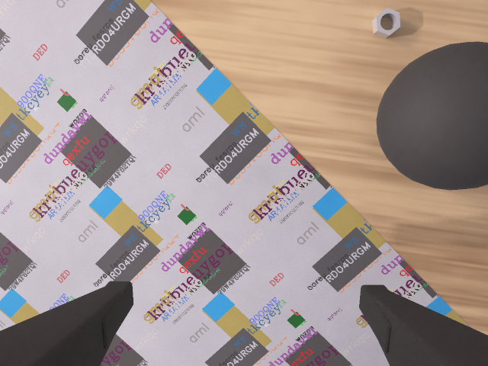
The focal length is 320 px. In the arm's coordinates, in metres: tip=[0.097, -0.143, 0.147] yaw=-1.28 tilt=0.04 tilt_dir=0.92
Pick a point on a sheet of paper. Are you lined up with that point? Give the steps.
Sheet of paper: at (172, 200)
Spot straight below the gripper: (249, 244)
Offset right in the image ≈ -0.037 m
Offset up in the image ≈ 0.022 m
Image right, in the arm's axes = (cos(yaw), sin(yaw)) = (cos(-1.28), sin(-1.28)) = (0.287, -0.958)
Image up, in the arm's axes = (-sin(yaw), cos(yaw)) = (0.958, 0.287)
Move = offset right × image right + offset up × image up = -0.037 × (0.287, -0.958) + 0.022 × (0.958, 0.287) = (0.010, 0.042) m
New position = tip + move = (0.097, -0.143) + (0.010, 0.042) = (0.107, -0.101) m
Distance to move = √(0.010² + 0.042²) = 0.043 m
Lined up (within 0.02 m)? 0.043 ≥ 0.02, so no
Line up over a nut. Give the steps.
Nut: at (393, 19)
Spot straight below the gripper: (249, 244)
Offset right in the image ≈ 0.060 m
Offset up in the image ≈ 0.104 m
Image right, in the arm's axes = (cos(yaw), sin(yaw)) = (cos(-1.28), sin(-1.28)) = (0.287, -0.958)
Image up, in the arm's axes = (-sin(yaw), cos(yaw)) = (0.958, 0.287)
Move = offset right × image right + offset up × image up = 0.060 × (0.287, -0.958) + 0.104 × (0.958, 0.287) = (0.117, -0.028) m
New position = tip + move = (0.097, -0.143) + (0.117, -0.028) = (0.214, -0.171) m
Distance to move = √(0.117² + (-0.028)²) = 0.120 m
Already lined up (within 0.02 m)? 0.120 ≥ 0.02, so no
